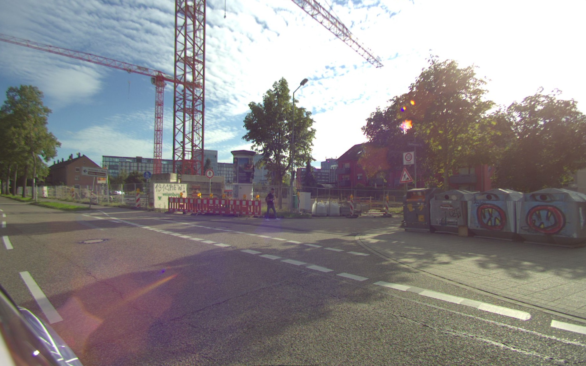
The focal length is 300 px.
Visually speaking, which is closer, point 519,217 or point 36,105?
point 519,217

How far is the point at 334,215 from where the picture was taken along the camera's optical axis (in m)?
22.5

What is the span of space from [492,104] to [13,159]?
54.2m

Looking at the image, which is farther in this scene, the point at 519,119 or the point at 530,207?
the point at 519,119

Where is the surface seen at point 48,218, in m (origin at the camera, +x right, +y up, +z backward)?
(-11.94, -1.77, -15.14)

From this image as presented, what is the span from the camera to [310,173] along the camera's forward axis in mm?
59568

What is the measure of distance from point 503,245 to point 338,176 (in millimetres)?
66427

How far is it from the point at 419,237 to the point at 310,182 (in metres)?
48.7

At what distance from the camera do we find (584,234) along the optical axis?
317 inches

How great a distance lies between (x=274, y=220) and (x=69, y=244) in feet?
32.2

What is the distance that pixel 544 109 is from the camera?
654 inches

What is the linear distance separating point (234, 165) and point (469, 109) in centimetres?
1363

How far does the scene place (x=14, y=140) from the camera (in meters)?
40.7

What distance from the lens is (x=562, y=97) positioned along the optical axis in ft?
62.2

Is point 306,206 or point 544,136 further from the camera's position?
point 306,206

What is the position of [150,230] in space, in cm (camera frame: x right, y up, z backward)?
(-480, -163, -1058)

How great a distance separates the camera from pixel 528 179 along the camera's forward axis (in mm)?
17036

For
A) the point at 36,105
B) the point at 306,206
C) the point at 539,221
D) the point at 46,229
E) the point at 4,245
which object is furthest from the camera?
the point at 36,105

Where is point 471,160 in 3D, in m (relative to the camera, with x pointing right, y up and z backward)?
(7.92, 0.92, -13.21)

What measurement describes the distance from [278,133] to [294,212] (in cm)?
577

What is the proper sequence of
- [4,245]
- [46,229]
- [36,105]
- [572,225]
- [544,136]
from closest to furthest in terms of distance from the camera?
1. [4,245]
2. [572,225]
3. [46,229]
4. [544,136]
5. [36,105]

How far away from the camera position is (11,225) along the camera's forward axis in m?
11.9

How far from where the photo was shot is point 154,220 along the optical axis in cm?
1439
